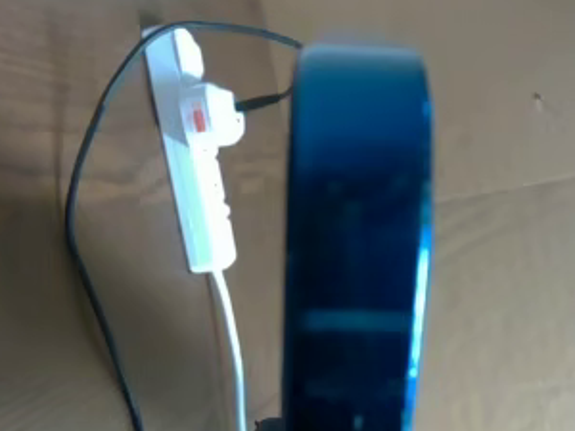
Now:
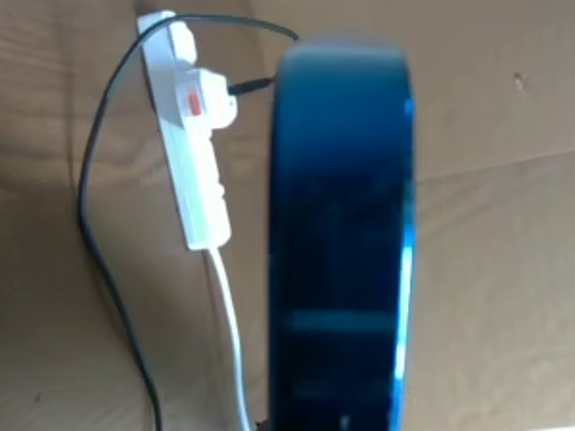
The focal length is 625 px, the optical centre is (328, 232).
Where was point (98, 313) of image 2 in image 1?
[88, 339]
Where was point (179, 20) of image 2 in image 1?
[181, 27]
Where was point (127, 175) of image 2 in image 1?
[125, 193]
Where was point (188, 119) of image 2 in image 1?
[193, 136]
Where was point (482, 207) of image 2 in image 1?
[498, 231]
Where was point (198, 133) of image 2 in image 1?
[203, 150]
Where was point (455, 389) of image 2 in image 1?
[469, 420]
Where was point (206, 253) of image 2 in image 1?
[209, 276]
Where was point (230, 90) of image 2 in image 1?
[238, 107]
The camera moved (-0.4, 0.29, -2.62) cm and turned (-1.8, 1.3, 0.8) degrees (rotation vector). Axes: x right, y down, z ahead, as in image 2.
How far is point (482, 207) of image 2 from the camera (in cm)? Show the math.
Match in image 1: (498, 231)
Lens distortion: small
Corrected for the turn = (498, 231) rotated by (1.8, -1.3, -0.8) degrees = (483, 209)
Shift in y = 209 - 207 = 2 px, too small to triangulate
Depth by eye ~ 91.9 cm
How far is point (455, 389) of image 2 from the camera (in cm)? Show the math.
Match in image 1: (469, 420)
Lens distortion: small
Corrected for the turn = (469, 420) rotated by (1.8, -1.3, -0.8) degrees = (455, 396)
Shift in y = 396 - 389 = 7 px, too small to triangulate
Depth by eye ~ 96.4 cm
